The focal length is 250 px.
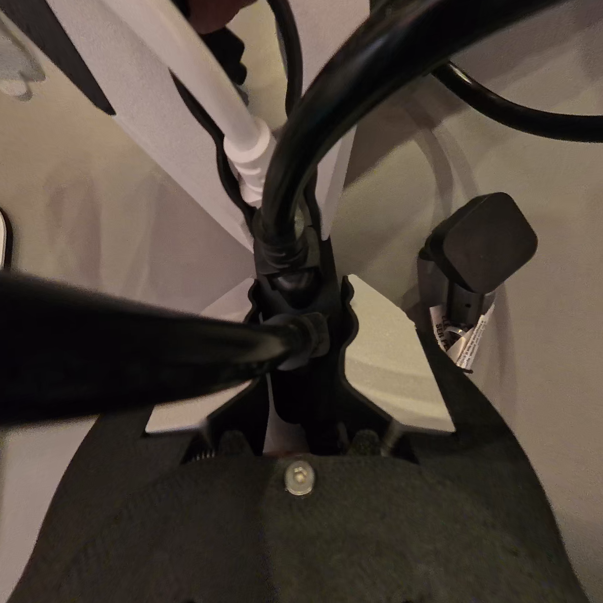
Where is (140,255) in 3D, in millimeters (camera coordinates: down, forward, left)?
(-27, 151, 96)

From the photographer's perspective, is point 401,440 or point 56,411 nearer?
point 56,411

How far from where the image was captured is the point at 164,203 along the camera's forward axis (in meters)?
0.154

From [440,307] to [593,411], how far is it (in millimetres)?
99

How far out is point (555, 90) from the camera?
15.5 centimetres

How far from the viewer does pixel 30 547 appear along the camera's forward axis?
13.2 centimetres

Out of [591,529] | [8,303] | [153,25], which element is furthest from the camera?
[591,529]

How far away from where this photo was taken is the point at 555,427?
13.2cm

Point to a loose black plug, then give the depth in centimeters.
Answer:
(483,241), 10.3 centimeters

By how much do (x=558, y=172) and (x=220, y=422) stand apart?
0.719 feet

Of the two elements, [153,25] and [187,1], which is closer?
[153,25]

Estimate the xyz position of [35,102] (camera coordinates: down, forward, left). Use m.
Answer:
(-0.129, 0.164, 0.173)

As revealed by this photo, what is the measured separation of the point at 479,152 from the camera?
0.152 m

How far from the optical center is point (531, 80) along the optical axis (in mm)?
156

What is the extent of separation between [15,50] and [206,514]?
0.157 m

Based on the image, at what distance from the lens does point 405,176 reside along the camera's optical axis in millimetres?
152

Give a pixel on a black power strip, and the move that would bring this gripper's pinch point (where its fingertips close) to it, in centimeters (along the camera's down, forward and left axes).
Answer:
[293,391], offset (4.9, -3.5, 0.3)

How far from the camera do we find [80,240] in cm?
15.3

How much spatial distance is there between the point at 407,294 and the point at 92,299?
142mm
